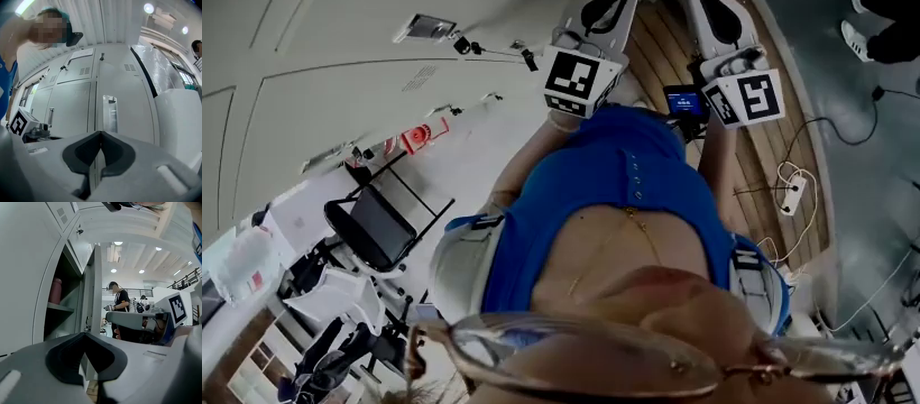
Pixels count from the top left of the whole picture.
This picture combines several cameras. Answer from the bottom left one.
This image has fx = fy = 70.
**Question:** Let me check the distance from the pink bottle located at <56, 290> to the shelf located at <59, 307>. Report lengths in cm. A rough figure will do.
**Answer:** 8

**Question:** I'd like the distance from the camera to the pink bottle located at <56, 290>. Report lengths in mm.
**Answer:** 253

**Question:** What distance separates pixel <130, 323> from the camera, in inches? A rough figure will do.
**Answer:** 5

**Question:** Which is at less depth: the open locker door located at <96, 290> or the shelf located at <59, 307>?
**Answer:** open locker door

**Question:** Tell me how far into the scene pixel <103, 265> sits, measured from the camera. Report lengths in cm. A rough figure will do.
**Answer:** 525

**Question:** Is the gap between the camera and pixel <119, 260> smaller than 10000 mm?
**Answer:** Yes.

